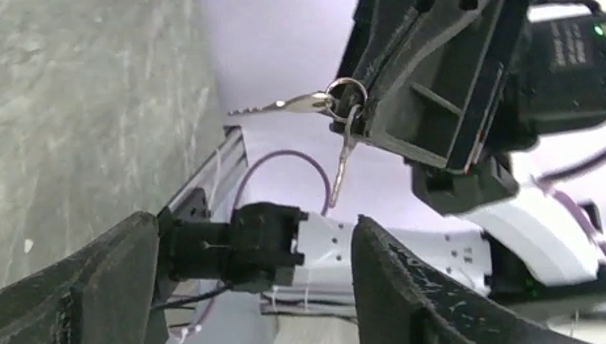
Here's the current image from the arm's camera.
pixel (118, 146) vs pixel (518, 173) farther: pixel (118, 146)
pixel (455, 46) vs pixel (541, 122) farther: pixel (541, 122)
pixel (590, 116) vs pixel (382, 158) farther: pixel (382, 158)
